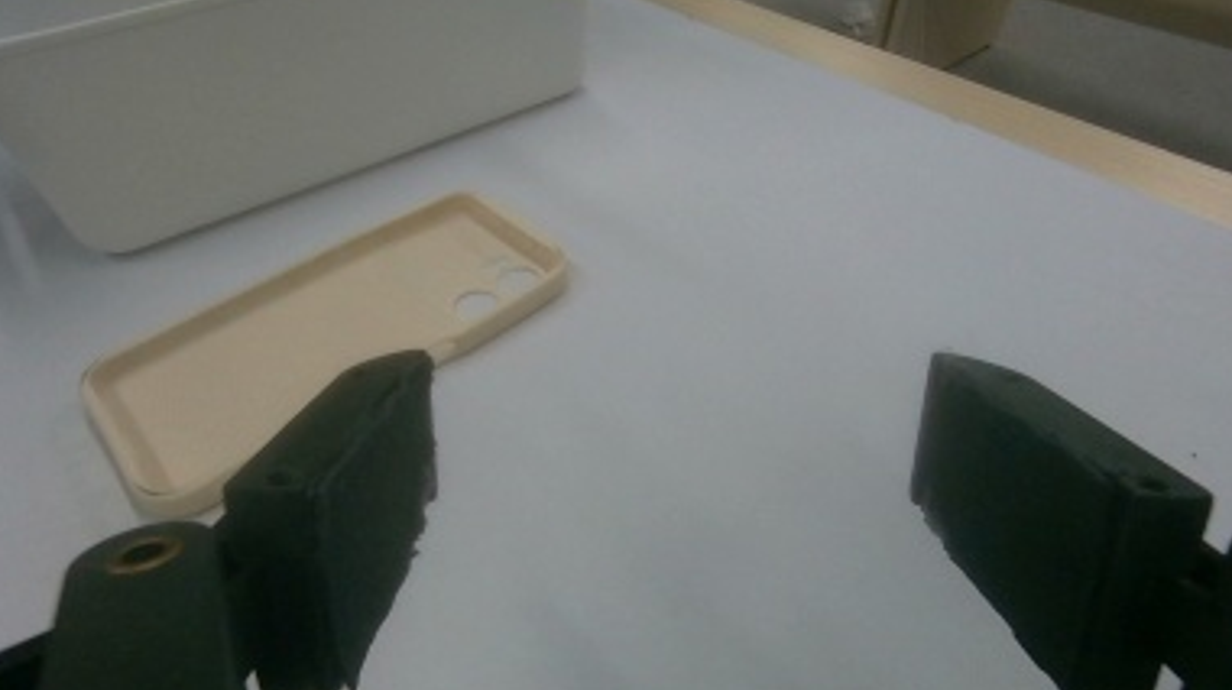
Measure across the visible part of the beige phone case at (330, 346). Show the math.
True size: about 17.0 cm
Edge pixels: (111, 456), (543, 240)
Apparent size = sqrt((543 - 111)^2 + (456 - 240)^2) = 483 px
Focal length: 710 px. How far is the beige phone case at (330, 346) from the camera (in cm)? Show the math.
Depth = focal length * true size / apparent size = 710 * 17.0 / 483 = 25.0 cm
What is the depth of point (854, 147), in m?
0.361
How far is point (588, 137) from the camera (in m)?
0.369
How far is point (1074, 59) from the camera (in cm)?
199.1
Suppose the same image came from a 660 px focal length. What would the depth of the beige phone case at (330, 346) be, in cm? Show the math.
Depth = focal length * true size / apparent size = 660 * 17.0 / 483 = 23.2 cm
